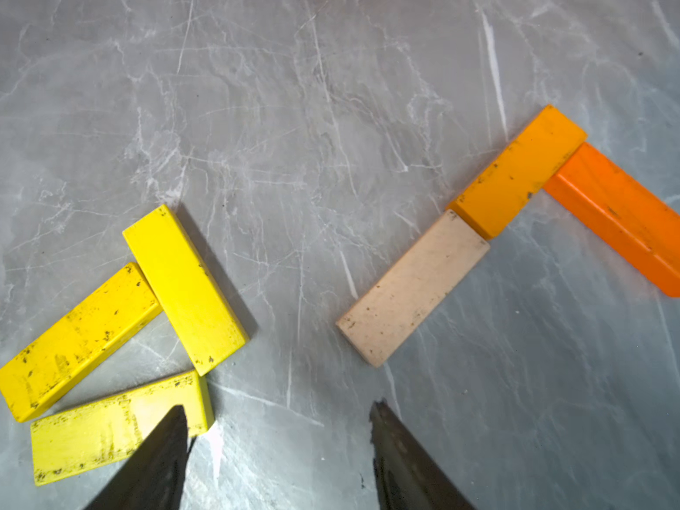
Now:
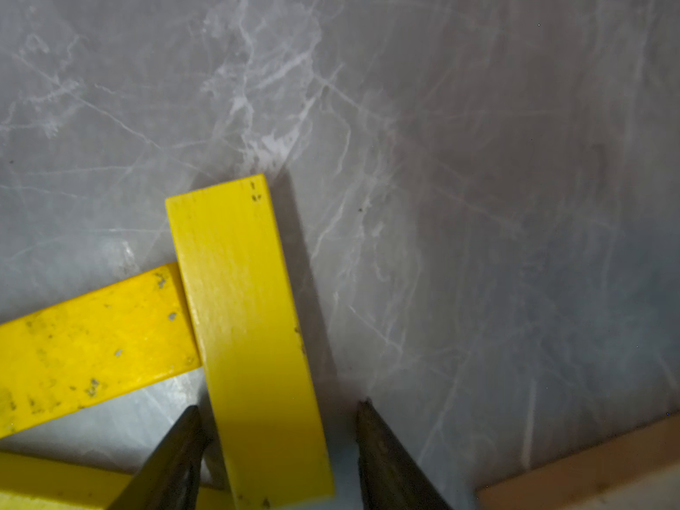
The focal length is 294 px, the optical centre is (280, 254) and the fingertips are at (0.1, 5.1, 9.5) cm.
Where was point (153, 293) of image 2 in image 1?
[126, 277]
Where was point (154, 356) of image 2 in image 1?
[134, 307]
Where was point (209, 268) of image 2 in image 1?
[151, 255]
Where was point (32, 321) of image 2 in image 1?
[69, 315]
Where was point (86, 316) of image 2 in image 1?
[96, 301]
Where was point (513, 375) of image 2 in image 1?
[329, 252]
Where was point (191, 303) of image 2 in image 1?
[146, 274]
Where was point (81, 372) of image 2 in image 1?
[99, 330]
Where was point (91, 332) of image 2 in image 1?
[100, 308]
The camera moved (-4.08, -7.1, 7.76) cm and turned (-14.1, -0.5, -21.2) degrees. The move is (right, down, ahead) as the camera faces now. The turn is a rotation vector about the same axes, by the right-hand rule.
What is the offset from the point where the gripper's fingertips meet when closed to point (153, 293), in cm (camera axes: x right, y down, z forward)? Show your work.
Match in image 1: (126, 277)
Lens distortion: small
With the camera's turn undone = (126, 277) rotated by (14.1, 0.5, 21.2) degrees = (140, 147)
Disparity in y = 147 - 293 = -146 px
Pixels from centre = 147 - 254 = -107 px
Depth = (focal length · move down - pixels from centre · move ahead) / disparity = (294 · (-7.1) - (-107) · 7.76) / (-146) = (-2087.4 - (-830.32)) / (-146) = -1257.08 / (-146) = 8.6 cm
Right of the camera = (x - centre x) · depth / focal length = (153 - 280) · 8.6 / 294 = -3.7 cm
Down from the camera = (y - centre y) · depth / focal length = (293 - 254) · 8.6 / 294 = 1.1 cm
Offset = (right, down, depth) - fingertips = (-3.7, 1.1, 8.6) - (0.1, 5.1, 9.5) = (-3.8, -4.0, -0.9) cm
Between the fingers? no
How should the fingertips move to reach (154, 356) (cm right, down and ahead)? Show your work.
Match in image 1: (134, 307)
Lens distortion: small
With the camera's turn undone = (134, 307) rotated by (14.1, 0.5, 21.2) degrees = (140, 180)
Disparity in y = 180 - 356 = -176 px
Pixels from centre = 180 - 254 = -74 px
Depth = (focal length · move down - pixels from centre · move ahead) / disparity = (294 · (-7.1) - (-74) · 7.76) / (-176) = (-2087.4 - (-574.24)) / (-176) = -1513.16 / (-176) = 8.6 cm
Right of the camera ≈ -3.7 cm
Down from the camera ≈ 2.8 cm
Offset = (right, down, depth) - fingertips = (-3.7, 2.8, 8.6) - (0.1, 5.1, 9.5) = (-3.8, -2.3, -0.9) cm
Between the fingers? no
